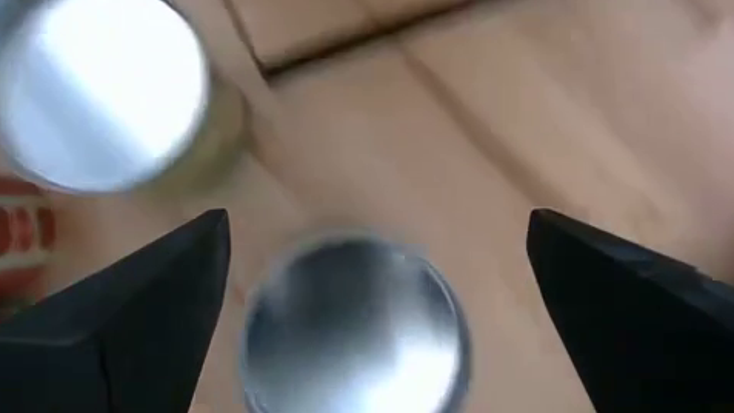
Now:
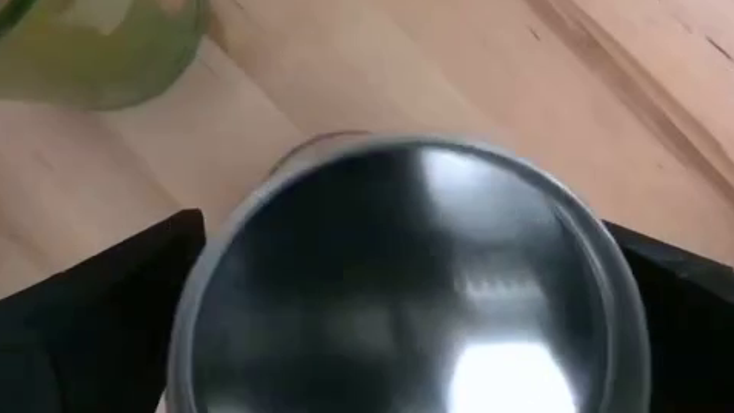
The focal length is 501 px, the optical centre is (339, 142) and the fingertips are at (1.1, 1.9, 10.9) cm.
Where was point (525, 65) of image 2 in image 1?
[466, 181]
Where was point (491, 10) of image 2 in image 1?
[446, 147]
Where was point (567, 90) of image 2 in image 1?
[494, 198]
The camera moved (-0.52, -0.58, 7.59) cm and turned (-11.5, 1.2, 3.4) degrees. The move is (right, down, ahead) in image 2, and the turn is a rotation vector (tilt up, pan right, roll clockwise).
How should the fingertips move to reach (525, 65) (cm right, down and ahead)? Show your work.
Match in image 1: (466, 181)
Lens distortion: small
With the camera's turn undone = (466, 181) rotated by (11.5, -1.2, -3.4) degrees = (455, 73)
Parallax in x = 455 - 525 = -70 px
Pixels from centre = 455 - 339 = 116 px
Depth = (focal length * move right - pixels from centre * move ahead) / parallax = (501 * (-0.52) - 116 * 7.59) / (-70) = (-260.52 - 880.44) / (-70) = -1140.96 / (-70) = 16.3 cm
Right of the camera = (x - centre x) * depth / focal length = (525 - 339) * 16.3 / 501 = 6.1 cm
Down from the camera = (y - centre y) * depth / focal length = (65 - 142) * 16.3 / 501 = -2.5 cm
From the fingertips = (right, down, depth) - fingertips = (6.1, -2.5, 16.3) - (1.1, 1.9, 10.9) = (5.0, -4.4, 5.4) cm
Between the fingers? no
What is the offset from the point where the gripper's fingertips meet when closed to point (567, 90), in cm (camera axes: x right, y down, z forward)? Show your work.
Match in image 1: (494, 198)
Lens distortion: small
With the camera's turn undone = (494, 198) rotated by (11.5, -1.2, -3.4) degrees = (483, 88)
Parallax in x = 483 - 567 = -84 px
Pixels from centre = 483 - 339 = 144 px
Depth = (focal length * move right - pixels from centre * move ahead) / parallax = (501 * (-0.52) - 144 * 7.59) / (-84) = (-260.52 - 1092.96) / (-84) = -1353.48 / (-84) = 16.1 cm
Right of the camera = (x - centre x) * depth / focal length = (567 - 339) * 16.1 / 501 = 7.3 cm
Down from the camera = (y - centre y) * depth / focal length = (90 - 142) * 16.1 / 501 = -1.7 cm
From the fingertips = (right, down, depth) - fingertips = (7.3, -1.7, 16.1) - (1.1, 1.9, 10.9) = (6.2, -3.6, 5.2) cm
Between the fingers? no
